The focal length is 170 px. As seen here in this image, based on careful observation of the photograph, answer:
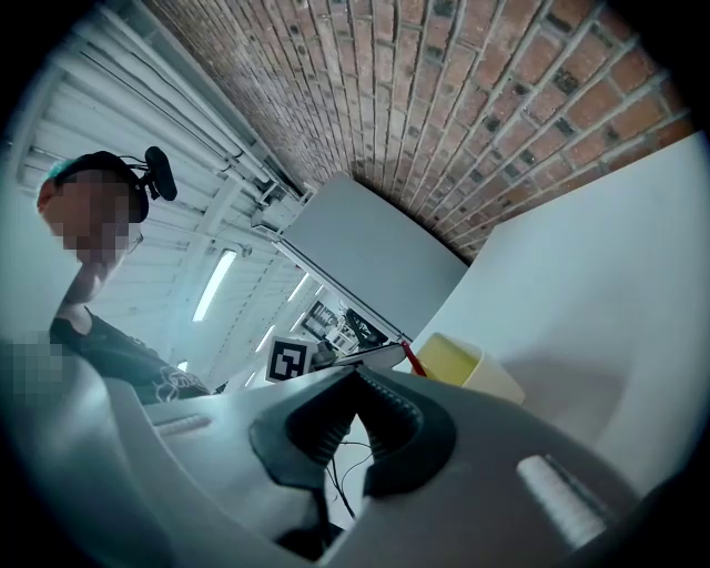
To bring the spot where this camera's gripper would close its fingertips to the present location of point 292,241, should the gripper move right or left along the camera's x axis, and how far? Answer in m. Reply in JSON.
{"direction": "left", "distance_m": 0.329}

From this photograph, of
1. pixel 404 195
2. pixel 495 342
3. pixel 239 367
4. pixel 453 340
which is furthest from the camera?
pixel 239 367

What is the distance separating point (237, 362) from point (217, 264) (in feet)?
10.10

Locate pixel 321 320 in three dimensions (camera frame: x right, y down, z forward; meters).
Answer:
(-0.784, 0.854, 3.663)

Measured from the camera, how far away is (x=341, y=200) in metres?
0.82

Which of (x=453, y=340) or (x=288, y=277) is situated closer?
(x=453, y=340)

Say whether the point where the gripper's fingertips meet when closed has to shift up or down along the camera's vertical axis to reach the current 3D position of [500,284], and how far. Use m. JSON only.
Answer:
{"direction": "up", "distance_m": 0.047}

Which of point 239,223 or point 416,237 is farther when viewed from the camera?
point 239,223

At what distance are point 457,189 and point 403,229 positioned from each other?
1.102 ft

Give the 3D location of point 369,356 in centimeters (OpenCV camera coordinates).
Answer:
(1.8, 9.9, 21.1)

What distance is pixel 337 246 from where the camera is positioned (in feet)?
2.70

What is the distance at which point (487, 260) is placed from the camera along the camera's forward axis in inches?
16.65

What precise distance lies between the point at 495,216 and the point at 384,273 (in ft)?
1.71

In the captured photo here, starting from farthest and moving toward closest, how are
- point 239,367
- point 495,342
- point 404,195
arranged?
point 239,367
point 404,195
point 495,342

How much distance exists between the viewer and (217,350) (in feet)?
10.55

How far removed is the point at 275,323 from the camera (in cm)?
369.4

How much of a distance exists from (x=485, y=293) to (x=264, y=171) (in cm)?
200.8

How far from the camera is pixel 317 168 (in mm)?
1122

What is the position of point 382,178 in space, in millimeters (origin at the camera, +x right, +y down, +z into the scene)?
(129, -518, 754)

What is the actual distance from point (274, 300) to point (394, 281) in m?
3.44

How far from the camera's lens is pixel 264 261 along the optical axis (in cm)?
313.3

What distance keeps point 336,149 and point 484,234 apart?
2.693ft

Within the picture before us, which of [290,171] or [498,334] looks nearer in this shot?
[498,334]

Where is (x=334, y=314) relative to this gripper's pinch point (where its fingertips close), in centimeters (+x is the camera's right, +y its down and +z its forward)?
(-47.3, 66.7, 354.3)

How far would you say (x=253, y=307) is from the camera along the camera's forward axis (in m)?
3.37

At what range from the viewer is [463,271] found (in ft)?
2.56

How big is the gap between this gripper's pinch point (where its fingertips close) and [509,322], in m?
0.31
